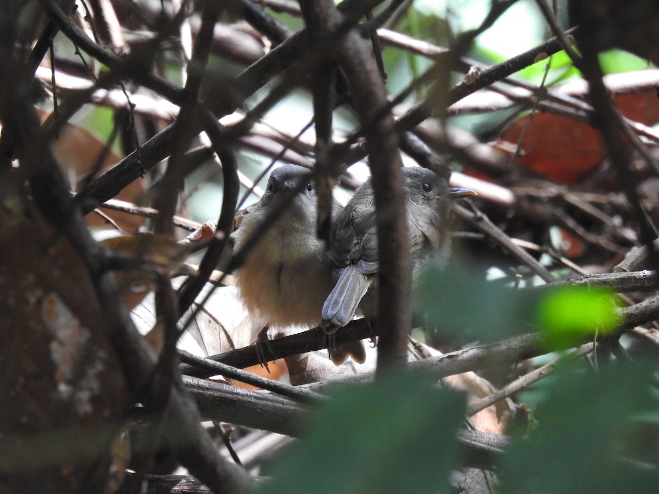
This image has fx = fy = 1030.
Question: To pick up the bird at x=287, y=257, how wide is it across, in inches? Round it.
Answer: 2 inches.

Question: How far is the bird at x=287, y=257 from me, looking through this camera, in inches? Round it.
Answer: 25 inches.

